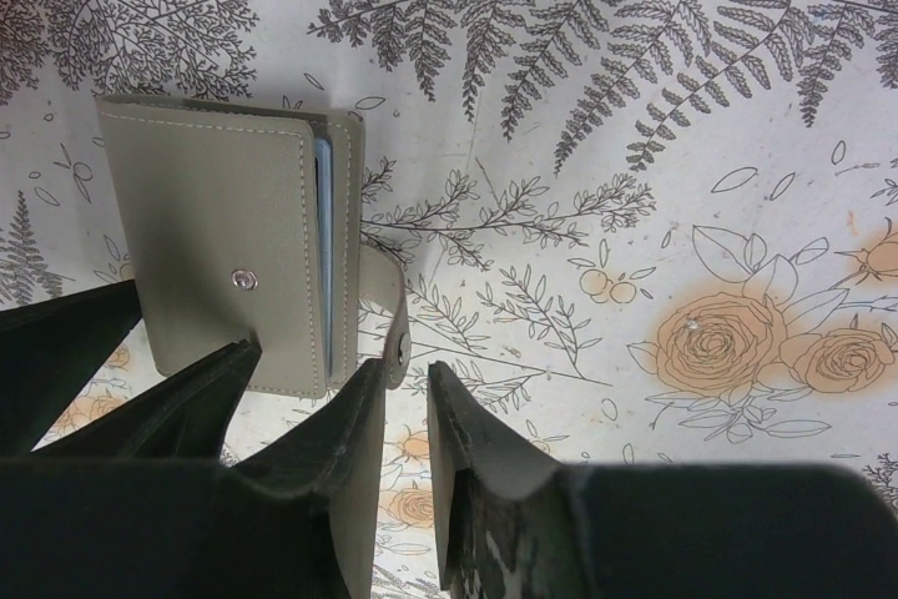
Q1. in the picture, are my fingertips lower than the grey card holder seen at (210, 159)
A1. Yes.

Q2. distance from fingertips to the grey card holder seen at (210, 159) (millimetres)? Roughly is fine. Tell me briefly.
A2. 83 mm.

